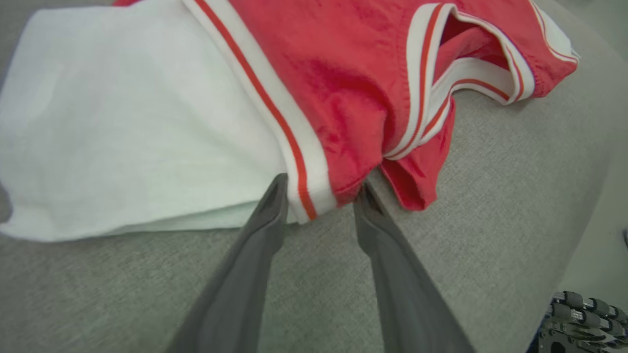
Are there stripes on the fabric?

Yes, there are.

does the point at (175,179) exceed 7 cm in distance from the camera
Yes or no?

Yes.

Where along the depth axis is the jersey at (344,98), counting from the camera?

Close to 11 cm.

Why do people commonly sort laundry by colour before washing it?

They sort it to prevent dye from dark or bright items from staining lighter ones.

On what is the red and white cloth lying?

On a grey surface.

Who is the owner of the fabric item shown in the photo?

The photo cannot tell.

